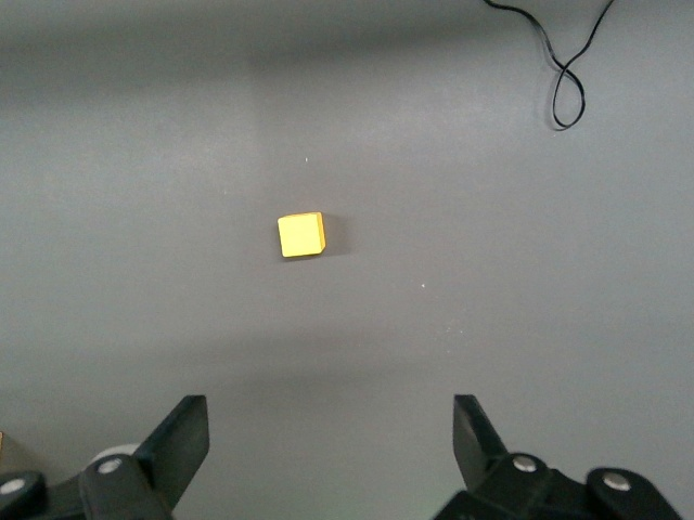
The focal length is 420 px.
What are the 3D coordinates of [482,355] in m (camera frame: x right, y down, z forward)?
(0.188, 0.134, 0.596)

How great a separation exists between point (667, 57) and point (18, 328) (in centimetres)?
97.8

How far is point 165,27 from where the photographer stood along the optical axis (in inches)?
21.74

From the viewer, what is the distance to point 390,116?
55.3 cm

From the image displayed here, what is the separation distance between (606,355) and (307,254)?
0.441m

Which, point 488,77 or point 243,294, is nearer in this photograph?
point 488,77

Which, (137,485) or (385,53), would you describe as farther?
(385,53)

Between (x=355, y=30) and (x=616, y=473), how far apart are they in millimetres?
566

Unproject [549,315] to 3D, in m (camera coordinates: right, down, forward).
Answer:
(0.277, 0.075, 0.581)

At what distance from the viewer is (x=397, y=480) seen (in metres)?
0.635

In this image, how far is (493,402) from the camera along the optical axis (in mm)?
606

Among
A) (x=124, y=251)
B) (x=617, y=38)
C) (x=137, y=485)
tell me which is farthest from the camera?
(x=124, y=251)

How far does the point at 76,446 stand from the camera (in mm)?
660

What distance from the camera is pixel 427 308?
590 mm

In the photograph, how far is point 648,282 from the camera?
565mm

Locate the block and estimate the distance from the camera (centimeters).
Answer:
[301, 234], 53.4 centimeters

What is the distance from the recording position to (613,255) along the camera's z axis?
1.846 ft

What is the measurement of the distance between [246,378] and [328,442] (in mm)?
156
